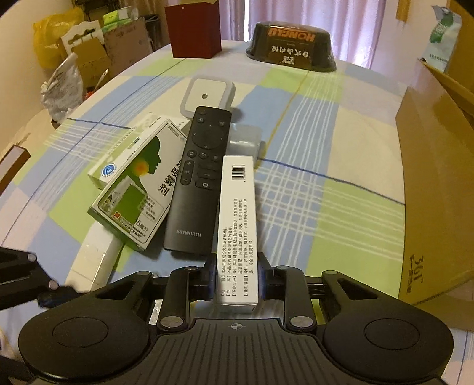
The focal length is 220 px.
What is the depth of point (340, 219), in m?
0.20
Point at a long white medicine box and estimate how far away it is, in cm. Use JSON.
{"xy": [238, 222], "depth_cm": 13.9}
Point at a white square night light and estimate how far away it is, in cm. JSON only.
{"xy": [207, 95], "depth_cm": 25.5}
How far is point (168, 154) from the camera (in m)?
0.19
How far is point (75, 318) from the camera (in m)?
0.05
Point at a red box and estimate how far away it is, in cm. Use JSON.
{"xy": [193, 30], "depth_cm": 37.1}
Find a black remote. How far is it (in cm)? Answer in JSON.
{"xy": [201, 181], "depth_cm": 18.7}
